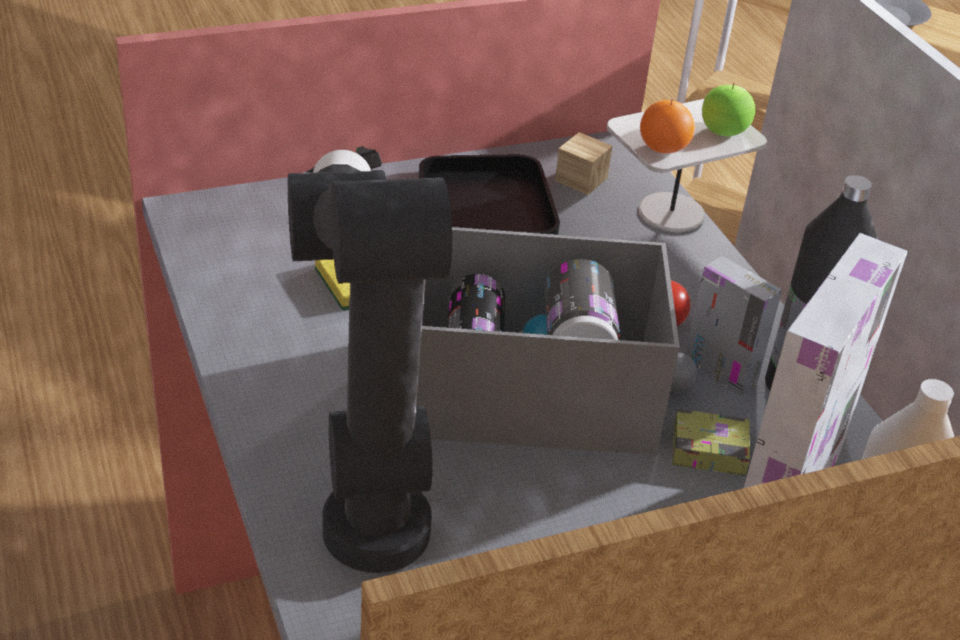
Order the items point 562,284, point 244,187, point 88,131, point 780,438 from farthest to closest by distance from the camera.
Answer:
point 88,131, point 244,187, point 562,284, point 780,438

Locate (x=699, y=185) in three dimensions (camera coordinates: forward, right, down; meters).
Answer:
(3.181, 0.512, -0.314)

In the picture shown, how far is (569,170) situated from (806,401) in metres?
0.778

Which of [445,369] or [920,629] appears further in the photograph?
[445,369]

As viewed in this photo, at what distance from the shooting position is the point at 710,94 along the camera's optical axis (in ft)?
6.300

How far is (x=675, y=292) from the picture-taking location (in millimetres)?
1792

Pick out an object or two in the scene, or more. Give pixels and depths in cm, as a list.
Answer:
- tray (496, 192): 204.5 cm
- box (732, 324): 168.7 cm

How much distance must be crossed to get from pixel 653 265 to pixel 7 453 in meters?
1.629

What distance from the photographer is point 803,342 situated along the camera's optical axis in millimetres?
1335

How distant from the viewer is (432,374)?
1566 millimetres

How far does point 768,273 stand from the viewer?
242.2 cm

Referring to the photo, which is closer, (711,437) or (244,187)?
(711,437)

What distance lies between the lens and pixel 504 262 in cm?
170.4

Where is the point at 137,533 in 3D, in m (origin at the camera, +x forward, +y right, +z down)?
(2.635, -0.662, 0.413)

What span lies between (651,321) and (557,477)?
0.832 feet

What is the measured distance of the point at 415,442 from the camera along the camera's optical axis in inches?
54.82

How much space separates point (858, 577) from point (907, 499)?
0.091m

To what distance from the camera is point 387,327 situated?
1261mm
